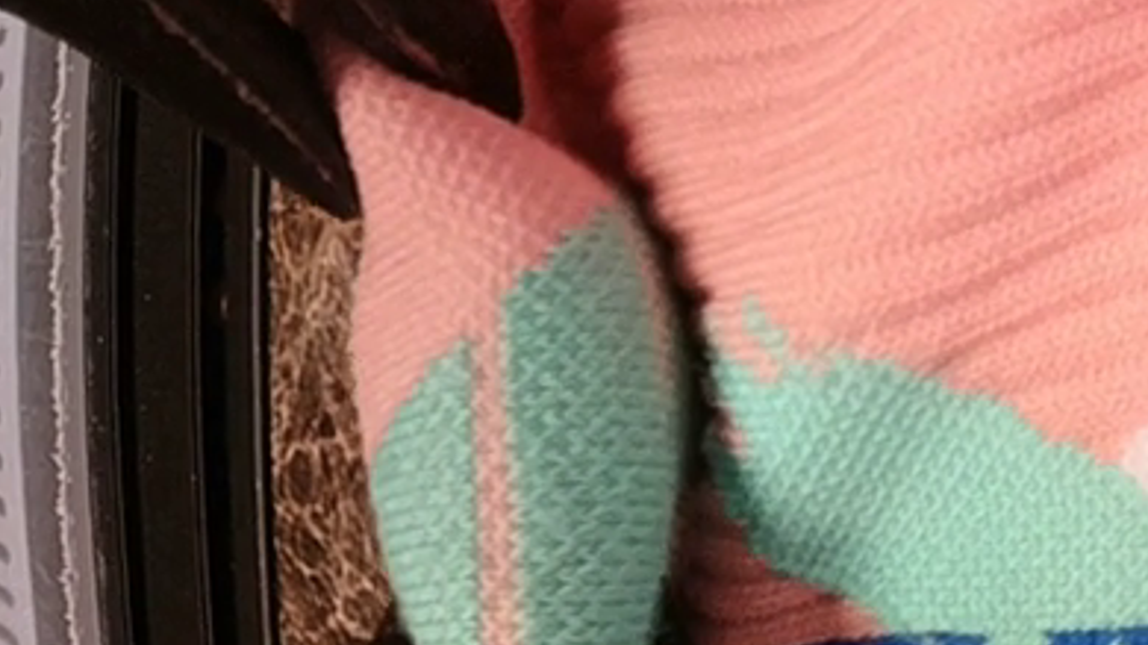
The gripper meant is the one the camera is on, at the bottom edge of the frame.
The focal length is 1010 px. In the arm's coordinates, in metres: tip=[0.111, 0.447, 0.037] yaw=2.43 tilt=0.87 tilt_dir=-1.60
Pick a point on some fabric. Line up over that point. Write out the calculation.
Fabric: at (1040, 89)
Going straight down, the gripper lands at: (688, 562)
Gap right in the image ≈ 0.039 m
Gap up in the image ≈ 0.042 m
Image right, in the arm's axes = (cos(yaw), sin(yaw)) = (cos(2.43), sin(2.43)) = (-0.757, 0.653)
Image up, in the arm's axes = (-sin(yaw), cos(yaw)) = (-0.653, -0.757)
Move = gap right × image right + gap up × image up = 0.039 × (-0.757, 0.653) + 0.042 × (-0.653, -0.757) = (-0.057, -0.006) m
Goal = tip + move = (0.111, 0.447) + (-0.057, -0.006) = (0.054, 0.441) m
Length of the move = √((-0.057)² + (-0.006)²) = 0.057 m
Lined up before moving (within 0.02 m)? 0.057 ≥ 0.02, so no
